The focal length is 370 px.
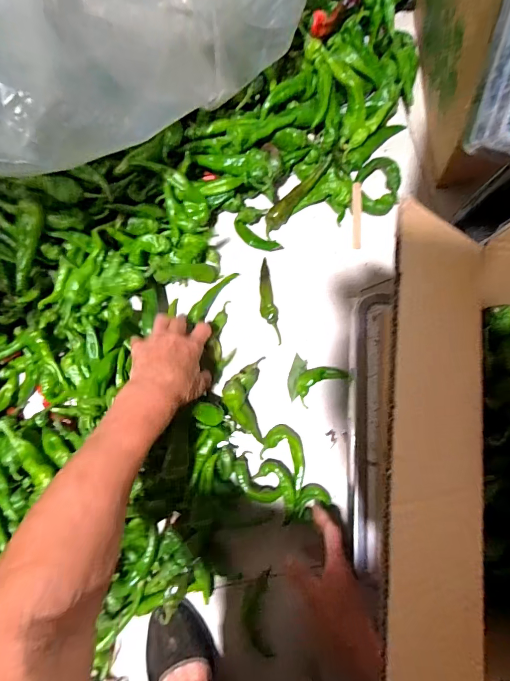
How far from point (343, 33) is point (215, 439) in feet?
1.91

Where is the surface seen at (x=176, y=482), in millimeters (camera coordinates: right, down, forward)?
(-101, 182, 471)

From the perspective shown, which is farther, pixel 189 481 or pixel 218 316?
pixel 218 316

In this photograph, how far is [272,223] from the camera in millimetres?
537

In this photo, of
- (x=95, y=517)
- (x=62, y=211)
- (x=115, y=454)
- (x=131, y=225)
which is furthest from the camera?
(x=131, y=225)

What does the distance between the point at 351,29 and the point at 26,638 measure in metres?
0.72

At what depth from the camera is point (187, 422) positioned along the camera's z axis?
1.521 ft

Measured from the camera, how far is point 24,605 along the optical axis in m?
0.22

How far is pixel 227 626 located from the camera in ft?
1.65

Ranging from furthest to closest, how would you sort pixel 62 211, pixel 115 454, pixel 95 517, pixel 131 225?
pixel 131 225
pixel 62 211
pixel 115 454
pixel 95 517

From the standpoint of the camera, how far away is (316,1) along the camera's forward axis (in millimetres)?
527

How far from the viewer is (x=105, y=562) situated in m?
0.27

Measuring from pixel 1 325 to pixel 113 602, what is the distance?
395 mm

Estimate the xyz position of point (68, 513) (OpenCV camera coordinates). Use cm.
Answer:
(-13.4, 12.5, 26.6)

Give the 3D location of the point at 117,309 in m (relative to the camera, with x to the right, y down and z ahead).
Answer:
(-0.167, -0.037, 0.445)

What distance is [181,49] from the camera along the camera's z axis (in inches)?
16.52

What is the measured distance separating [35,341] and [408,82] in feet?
2.10

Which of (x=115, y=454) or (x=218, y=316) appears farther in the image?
(x=218, y=316)

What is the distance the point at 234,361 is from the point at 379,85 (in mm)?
457

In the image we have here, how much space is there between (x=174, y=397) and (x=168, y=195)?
0.28 meters

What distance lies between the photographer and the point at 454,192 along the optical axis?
0.52 metres

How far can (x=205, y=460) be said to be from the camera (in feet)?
1.57
